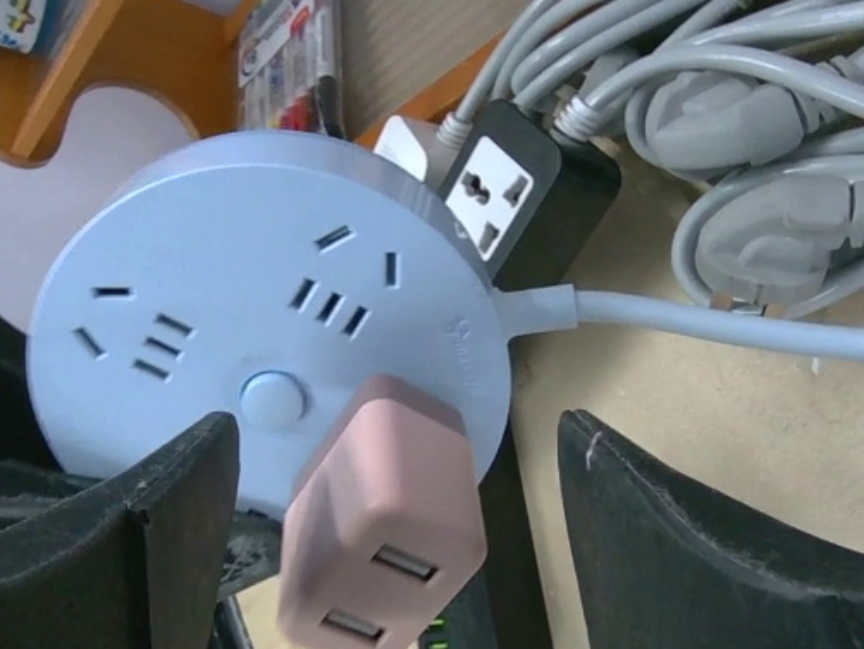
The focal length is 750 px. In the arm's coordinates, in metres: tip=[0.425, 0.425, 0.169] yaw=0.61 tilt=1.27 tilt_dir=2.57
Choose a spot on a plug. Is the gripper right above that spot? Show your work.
Plug: pixel (384, 522)
Where the gripper would land: (398, 422)
Error right in the picture ≈ 0.013 m
Error up in the picture ≈ -0.019 m
Picture right, in the arm's axes = (cos(yaw), sin(yaw)) = (cos(0.61), sin(0.61)) = (0.820, 0.573)
Picture up, in the arm's axes = (-sin(yaw), cos(yaw)) = (-0.573, 0.820)
Move = error right × picture right + error up × picture up = 0.013 × (0.820, 0.573) + (-0.019) × (-0.573, 0.820) = (0.022, -0.008) m
New position = tip + move = (0.425, 0.425) + (0.022, -0.008) = (0.447, 0.417) m
Length of the move = √(0.022² + (-0.008)²) = 0.023 m
Lined up (within 0.02 m)? 0.023 ≥ 0.02, so no
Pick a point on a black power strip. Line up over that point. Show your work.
Black power strip: pixel (486, 644)
Where the gripper would land: (398, 422)
Error right in the picture ≈ -0.100 m (as if seen from straight overhead; perspective puts the point's pixel right of the landing spot)
Error up in the picture ≈ -0.072 m
Picture right, in the arm's axes = (cos(yaw), sin(yaw)) = (cos(0.61), sin(0.61)) = (0.820, 0.573)
Picture up, in the arm's axes = (-sin(yaw), cos(yaw)) = (-0.573, 0.820)
Move = error right × picture right + error up × picture up = -0.100 × (0.820, 0.573) + (-0.072) × (-0.573, 0.820) = (-0.041, -0.116) m
New position = tip + move = (0.425, 0.425) + (-0.041, -0.116) = (0.384, 0.309) m
Length of the move = √((-0.041)² + (-0.116)²) = 0.123 m
Lined up before the move (within 0.02 m)? 0.123 ≥ 0.02, so no
